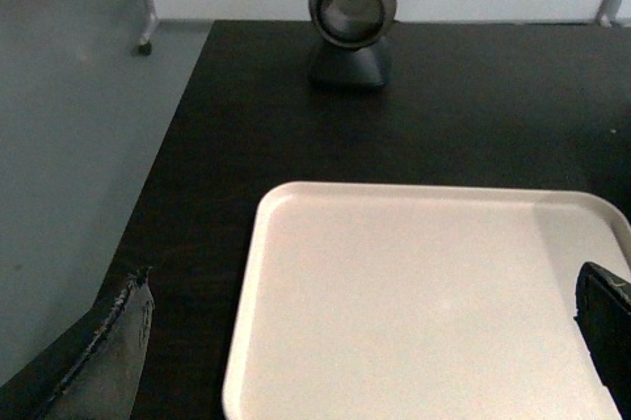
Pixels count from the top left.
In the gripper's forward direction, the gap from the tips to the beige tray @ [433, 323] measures 0.19 meters.
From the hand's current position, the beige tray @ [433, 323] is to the right.
